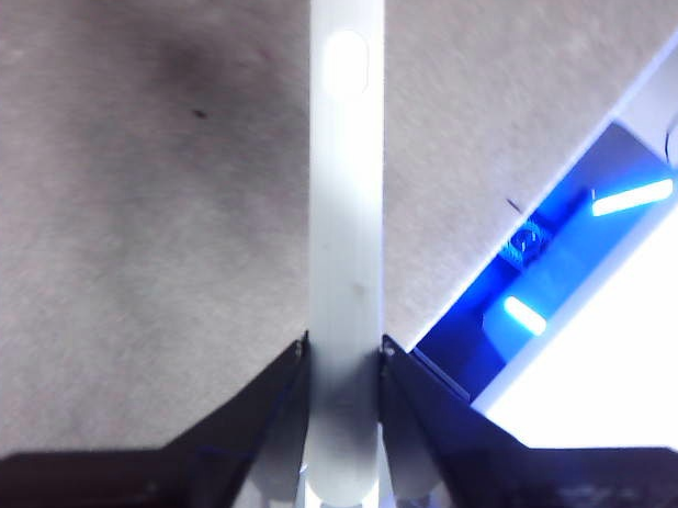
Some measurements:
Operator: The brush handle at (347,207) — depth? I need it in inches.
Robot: The depth is 4.5 in.
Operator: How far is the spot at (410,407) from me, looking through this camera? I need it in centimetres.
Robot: 9.2 cm or so.
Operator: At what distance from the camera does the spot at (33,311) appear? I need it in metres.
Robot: The camera is 0.254 m from the spot at (33,311).
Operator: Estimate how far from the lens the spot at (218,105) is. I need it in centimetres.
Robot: That's 24.3 cm.
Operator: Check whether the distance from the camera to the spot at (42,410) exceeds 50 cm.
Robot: No.
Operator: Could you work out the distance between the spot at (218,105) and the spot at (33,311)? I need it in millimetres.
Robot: About 139 mm.
